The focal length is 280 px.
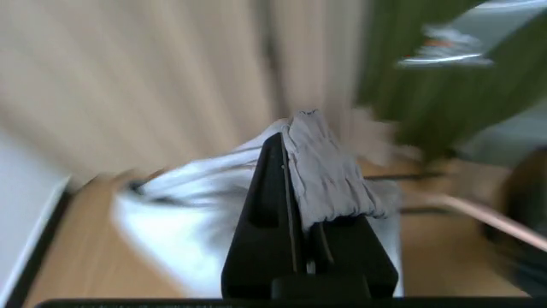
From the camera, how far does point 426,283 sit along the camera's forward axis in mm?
977

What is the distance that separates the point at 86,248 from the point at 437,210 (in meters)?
1.651

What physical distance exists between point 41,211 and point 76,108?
2.415 feet

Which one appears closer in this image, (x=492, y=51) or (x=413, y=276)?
(x=492, y=51)

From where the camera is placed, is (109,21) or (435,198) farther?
(435,198)

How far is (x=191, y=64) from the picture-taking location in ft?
2.959

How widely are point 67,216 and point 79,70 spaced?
39.54 inches

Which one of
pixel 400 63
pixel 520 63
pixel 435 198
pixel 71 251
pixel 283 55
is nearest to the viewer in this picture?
pixel 520 63

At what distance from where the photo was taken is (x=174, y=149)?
50.43 inches

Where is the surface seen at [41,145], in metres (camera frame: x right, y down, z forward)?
(-1.110, -0.039, 1.348)

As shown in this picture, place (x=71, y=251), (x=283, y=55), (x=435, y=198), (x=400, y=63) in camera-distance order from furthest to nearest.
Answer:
(x=71, y=251) → (x=435, y=198) → (x=283, y=55) → (x=400, y=63)

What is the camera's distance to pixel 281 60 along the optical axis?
2.953 feet

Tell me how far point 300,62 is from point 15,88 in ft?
3.470

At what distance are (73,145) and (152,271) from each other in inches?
28.20

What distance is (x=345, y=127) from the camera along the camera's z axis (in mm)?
1080

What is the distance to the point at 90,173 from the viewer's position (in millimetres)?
1570

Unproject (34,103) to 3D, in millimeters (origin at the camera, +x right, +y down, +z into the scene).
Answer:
(-931, -198, 1099)

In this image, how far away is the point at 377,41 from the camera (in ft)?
2.501

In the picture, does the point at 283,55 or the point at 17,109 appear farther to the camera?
the point at 17,109

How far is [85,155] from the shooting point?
1.408 meters

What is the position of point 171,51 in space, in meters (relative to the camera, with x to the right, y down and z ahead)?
(-0.317, -0.330, 0.899)

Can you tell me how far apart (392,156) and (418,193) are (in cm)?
18.8

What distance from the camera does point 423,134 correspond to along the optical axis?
810 millimetres
